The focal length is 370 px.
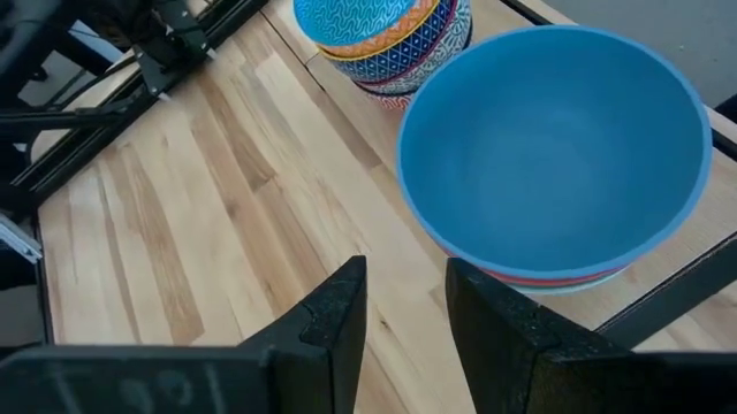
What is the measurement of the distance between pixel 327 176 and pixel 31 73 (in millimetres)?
800

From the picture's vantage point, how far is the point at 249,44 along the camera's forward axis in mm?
584

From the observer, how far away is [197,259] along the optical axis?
0.478m

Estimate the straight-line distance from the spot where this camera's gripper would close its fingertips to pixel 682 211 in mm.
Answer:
139

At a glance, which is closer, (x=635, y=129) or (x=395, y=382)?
(x=635, y=129)

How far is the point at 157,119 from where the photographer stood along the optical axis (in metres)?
0.606

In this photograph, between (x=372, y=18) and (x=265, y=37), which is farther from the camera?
(x=265, y=37)

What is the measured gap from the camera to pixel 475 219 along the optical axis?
25.3 cm

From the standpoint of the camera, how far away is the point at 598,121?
0.750ft

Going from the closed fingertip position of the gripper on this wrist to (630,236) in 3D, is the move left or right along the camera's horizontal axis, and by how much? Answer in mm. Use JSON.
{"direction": "right", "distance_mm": 120}

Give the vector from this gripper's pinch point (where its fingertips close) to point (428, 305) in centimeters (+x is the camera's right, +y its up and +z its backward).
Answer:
(4.2, -7.2, -24.8)

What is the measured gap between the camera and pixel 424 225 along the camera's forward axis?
0.197m

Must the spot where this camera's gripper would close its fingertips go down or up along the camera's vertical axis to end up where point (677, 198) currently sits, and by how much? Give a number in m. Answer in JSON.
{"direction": "up", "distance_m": 0.024}

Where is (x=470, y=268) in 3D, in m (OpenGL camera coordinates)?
(0.024, -0.015, -0.095)

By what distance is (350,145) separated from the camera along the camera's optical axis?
1.479 feet

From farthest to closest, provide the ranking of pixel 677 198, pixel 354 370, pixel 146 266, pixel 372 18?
1. pixel 146 266
2. pixel 372 18
3. pixel 677 198
4. pixel 354 370

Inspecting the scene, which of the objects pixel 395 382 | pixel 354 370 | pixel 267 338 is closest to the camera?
pixel 267 338

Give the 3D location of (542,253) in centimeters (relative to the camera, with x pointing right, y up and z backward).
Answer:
(10.2, -2.6, -22.6)

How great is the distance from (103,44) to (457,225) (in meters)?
1.962

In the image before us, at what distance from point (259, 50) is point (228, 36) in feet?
0.281

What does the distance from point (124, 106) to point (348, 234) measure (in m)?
0.474

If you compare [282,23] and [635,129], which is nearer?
[635,129]

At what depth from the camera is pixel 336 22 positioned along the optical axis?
0.897 ft

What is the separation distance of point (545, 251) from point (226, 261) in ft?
1.218

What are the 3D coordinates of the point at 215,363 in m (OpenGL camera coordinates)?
(-0.015, -0.014, -0.035)

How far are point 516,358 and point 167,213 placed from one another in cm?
55.9

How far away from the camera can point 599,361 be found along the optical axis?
0.046m
